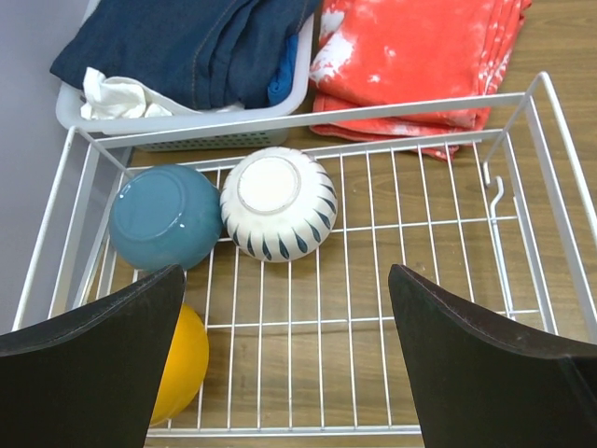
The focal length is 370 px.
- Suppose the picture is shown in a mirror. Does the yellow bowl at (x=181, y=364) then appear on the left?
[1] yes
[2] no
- [2] no
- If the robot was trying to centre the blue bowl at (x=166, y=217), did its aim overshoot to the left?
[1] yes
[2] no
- [2] no
